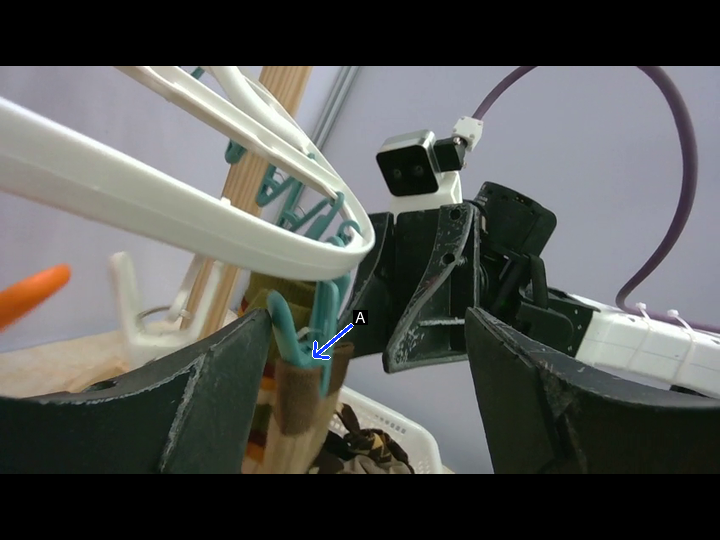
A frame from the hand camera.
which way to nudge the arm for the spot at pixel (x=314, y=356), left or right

left

